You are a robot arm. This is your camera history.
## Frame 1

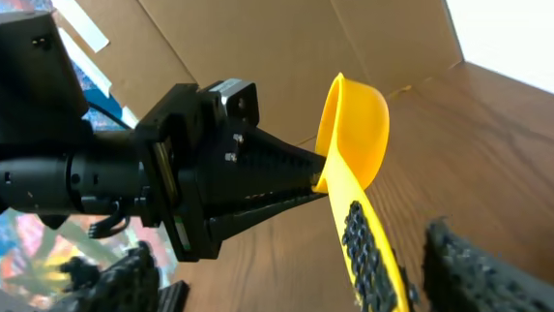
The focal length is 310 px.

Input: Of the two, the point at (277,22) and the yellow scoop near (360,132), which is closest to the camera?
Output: the yellow scoop near (360,132)
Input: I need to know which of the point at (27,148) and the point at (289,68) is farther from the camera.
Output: the point at (289,68)
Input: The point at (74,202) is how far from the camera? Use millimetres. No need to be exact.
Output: 188 mm
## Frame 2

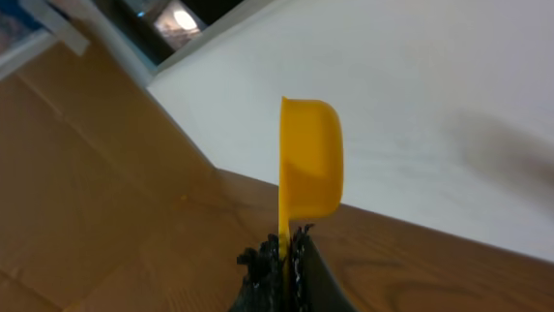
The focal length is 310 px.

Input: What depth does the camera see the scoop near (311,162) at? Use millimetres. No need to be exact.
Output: 99 mm
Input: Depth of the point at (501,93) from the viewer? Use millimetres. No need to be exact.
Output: 235 mm
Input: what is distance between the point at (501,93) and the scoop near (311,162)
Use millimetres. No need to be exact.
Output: 216 mm
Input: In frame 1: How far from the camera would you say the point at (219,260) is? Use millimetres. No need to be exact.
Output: 645 mm
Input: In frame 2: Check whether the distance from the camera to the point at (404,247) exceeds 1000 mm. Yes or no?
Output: no
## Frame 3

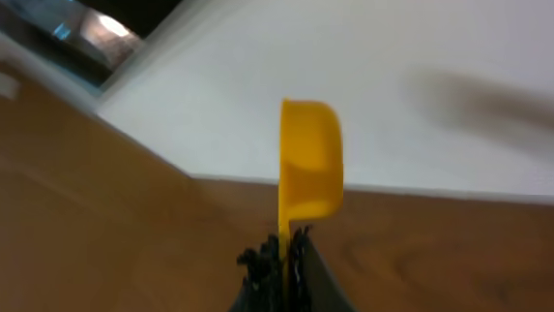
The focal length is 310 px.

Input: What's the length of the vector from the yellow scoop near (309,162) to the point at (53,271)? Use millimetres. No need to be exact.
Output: 1015 mm
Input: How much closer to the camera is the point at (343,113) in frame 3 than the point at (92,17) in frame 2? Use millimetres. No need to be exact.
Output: 545 mm
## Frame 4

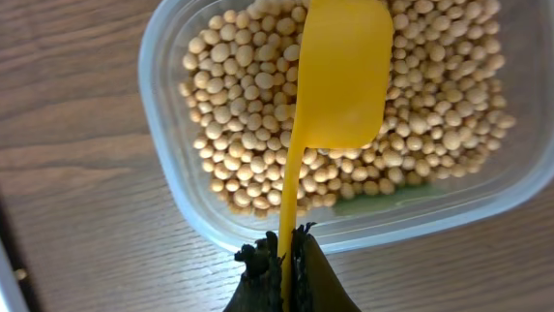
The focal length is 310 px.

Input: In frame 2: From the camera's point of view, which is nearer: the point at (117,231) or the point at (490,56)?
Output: the point at (490,56)
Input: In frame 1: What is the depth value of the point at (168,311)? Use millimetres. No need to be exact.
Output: 564 mm
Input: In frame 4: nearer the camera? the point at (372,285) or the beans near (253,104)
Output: the beans near (253,104)
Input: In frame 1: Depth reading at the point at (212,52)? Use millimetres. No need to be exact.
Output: 769 mm
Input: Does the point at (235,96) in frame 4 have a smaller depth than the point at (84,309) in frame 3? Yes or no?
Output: yes
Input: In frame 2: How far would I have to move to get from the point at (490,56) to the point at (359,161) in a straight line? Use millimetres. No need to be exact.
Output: 235 mm
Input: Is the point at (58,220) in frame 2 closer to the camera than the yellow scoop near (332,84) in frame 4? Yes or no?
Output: no
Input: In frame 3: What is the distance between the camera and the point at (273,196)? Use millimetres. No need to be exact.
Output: 688 mm
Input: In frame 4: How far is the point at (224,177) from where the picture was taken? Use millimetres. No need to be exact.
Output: 139 mm
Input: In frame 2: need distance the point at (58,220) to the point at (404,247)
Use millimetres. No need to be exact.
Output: 917 mm
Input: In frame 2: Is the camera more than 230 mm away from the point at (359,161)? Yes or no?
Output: yes
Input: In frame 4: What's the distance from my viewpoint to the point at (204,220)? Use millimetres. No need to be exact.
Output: 127 mm
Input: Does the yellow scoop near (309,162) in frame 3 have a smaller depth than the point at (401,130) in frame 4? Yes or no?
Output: yes
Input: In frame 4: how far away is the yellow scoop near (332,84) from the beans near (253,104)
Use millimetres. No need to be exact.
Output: 36 mm
